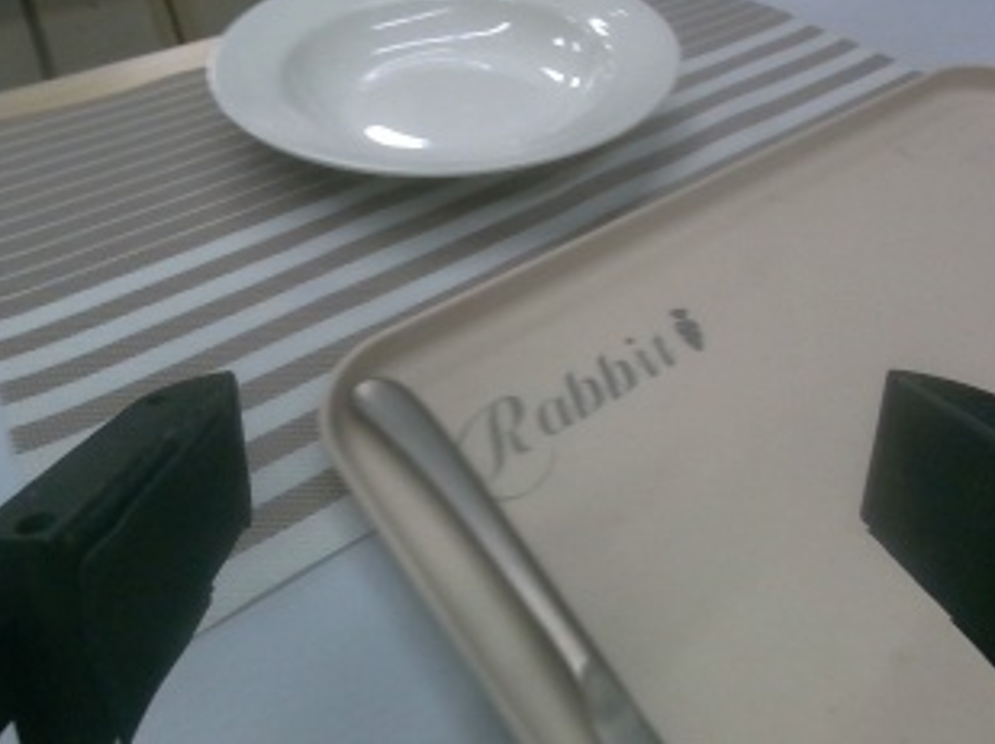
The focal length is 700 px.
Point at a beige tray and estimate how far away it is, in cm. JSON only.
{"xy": [938, 236], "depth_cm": 27.3}
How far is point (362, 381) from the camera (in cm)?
22.0
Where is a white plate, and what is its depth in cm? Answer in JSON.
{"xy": [388, 72], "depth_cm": 35.6}
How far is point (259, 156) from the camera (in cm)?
31.6
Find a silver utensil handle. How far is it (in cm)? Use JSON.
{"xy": [388, 404], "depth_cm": 21.7}
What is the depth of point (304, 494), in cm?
20.0
